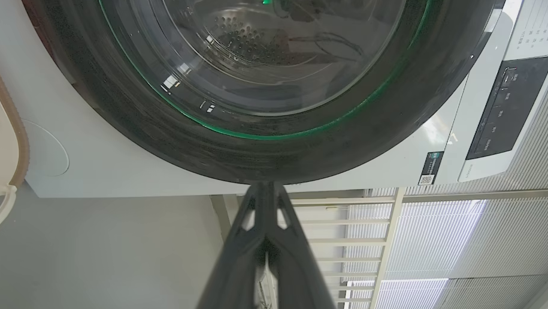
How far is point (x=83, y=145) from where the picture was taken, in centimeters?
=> 45.2 centimeters
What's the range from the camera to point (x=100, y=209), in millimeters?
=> 728 millimeters
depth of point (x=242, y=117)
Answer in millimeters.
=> 412 millimeters
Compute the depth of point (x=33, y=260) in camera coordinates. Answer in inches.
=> 21.0 inches
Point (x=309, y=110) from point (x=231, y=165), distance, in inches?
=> 5.3 inches
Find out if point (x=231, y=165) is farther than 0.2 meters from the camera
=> Yes
